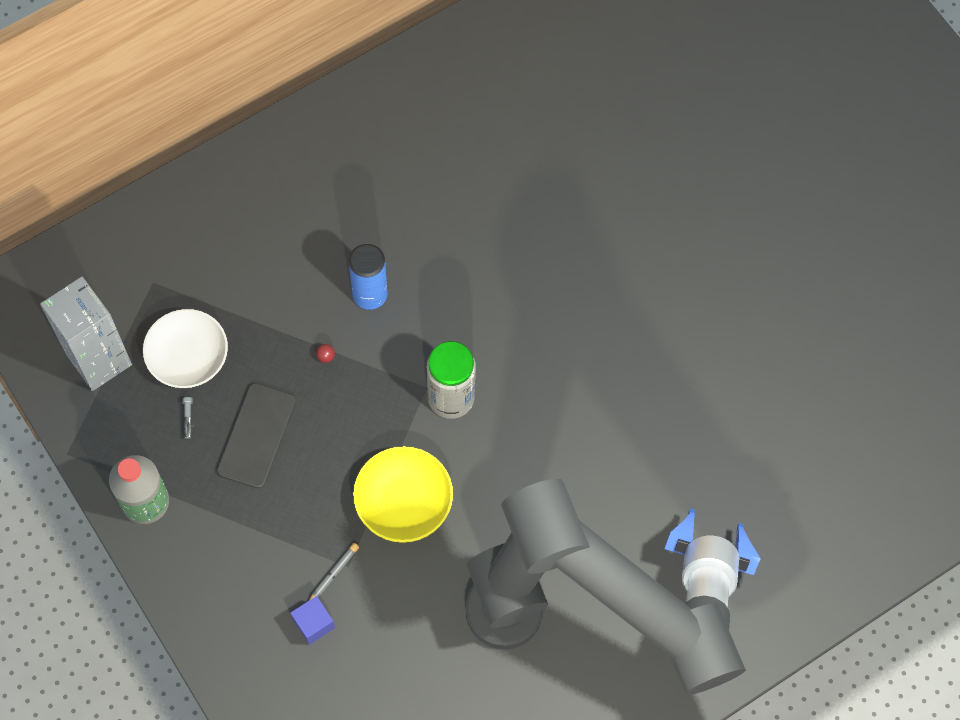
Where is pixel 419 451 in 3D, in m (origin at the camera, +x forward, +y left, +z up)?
(2.840, 0.088, -0.133)

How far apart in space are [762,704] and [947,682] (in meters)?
0.349

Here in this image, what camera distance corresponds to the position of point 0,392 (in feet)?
12.485

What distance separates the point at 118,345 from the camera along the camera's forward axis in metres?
2.832

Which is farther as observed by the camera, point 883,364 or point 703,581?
point 883,364

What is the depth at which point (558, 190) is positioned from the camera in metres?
3.033

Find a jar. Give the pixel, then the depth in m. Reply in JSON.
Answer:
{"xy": [451, 379], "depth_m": 2.758}

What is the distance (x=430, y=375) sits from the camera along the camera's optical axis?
109.40 inches

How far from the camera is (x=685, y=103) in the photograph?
3.090 metres

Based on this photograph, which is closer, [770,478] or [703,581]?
[703,581]

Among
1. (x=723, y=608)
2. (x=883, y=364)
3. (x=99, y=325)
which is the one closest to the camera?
(x=723, y=608)

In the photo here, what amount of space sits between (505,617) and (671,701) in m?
0.308

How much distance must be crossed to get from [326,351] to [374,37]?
586 mm

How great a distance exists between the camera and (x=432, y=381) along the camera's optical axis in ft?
9.113

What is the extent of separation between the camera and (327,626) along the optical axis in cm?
275.0

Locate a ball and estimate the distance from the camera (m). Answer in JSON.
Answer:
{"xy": [325, 353], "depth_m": 2.902}

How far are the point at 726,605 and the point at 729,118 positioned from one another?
872 millimetres

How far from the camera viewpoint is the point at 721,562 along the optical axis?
2.610m

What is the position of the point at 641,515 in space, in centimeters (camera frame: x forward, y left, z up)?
(285.1, -23.5, -22.6)
